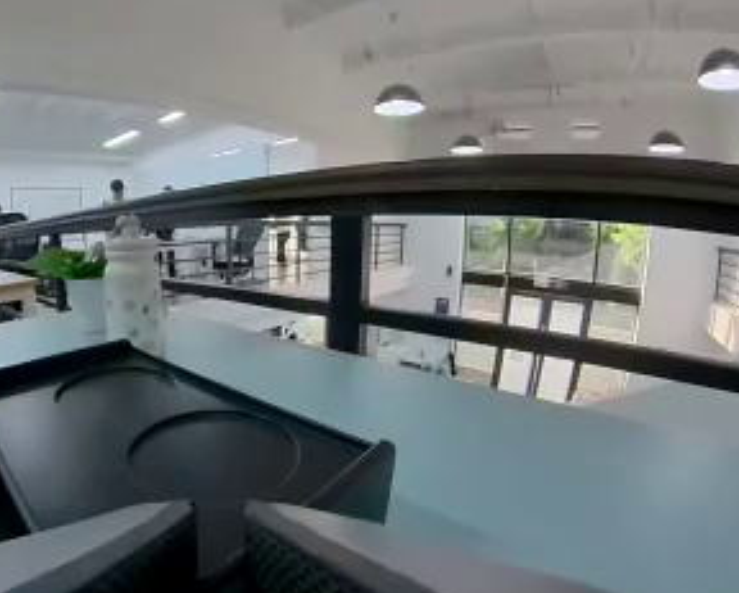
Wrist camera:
The depth of the spot at pixel 188,6 is 3.0 metres.
The depth gap between the spot at pixel 147,26 and the farther spot at pixel 252,14 is 1.0 metres.
In camera coordinates, the spot at pixel 216,26 has a depth of 3.4 metres.
Relative to the camera, the spot at pixel 429,386 sits at a depth of 0.5 metres.
Going straight from the spot at pixel 216,26 to the spot at pixel 188,486 covers 4.6 metres.
Going straight from the spot at pixel 429,386 to the spot at pixel 252,14 covers 4.8 metres.
The camera is separated from the spot at pixel 60,50 by 2.1 metres.
The actual distance between the spot at pixel 147,26 and the spot at pixel 60,50 is close to 0.9 metres.
